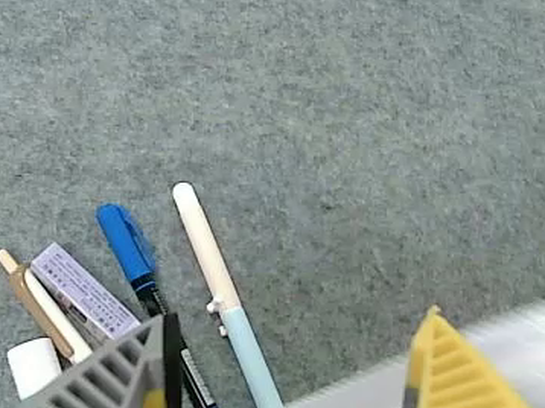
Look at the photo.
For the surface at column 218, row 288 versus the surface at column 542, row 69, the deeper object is the surface at column 542, row 69.
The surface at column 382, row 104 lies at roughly 442 mm from the camera.
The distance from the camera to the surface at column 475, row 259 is 422 mm.
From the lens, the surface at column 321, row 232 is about 387 mm away.
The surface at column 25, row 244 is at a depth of 319 mm.
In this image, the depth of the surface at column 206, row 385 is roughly 328 mm.
